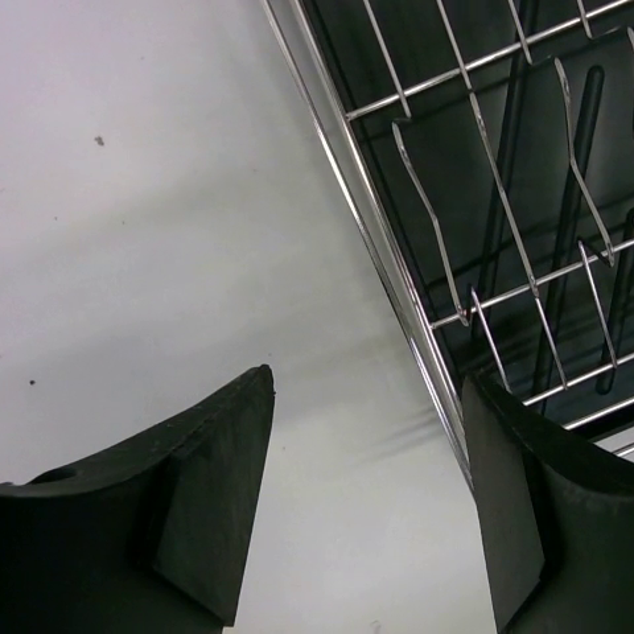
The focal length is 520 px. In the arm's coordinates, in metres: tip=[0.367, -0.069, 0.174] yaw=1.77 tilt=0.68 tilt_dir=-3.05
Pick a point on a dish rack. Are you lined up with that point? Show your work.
Dish rack: pixel (542, 159)
Going straight down, the gripper lands at: (355, 294)
Offset right in the image ≈ 0.103 m
Offset up in the image ≈ 0.076 m
Image right, in the arm's axes = (cos(yaw), sin(yaw)) = (cos(1.77), sin(1.77)) = (-0.198, 0.980)
Image up, in the arm's axes = (-sin(yaw), cos(yaw)) = (-0.980, -0.198)
Move = offset right × image right + offset up × image up = 0.103 × (-0.198, 0.980) + 0.076 × (-0.980, -0.198) = (-0.095, 0.086) m
Goal = tip + move = (0.367, -0.069) + (-0.095, 0.086) = (0.272, 0.017) m
Distance to move = √((-0.095)² + 0.086²) = 0.128 m
Lined up (within 0.02 m)? 0.128 ≥ 0.02, so no
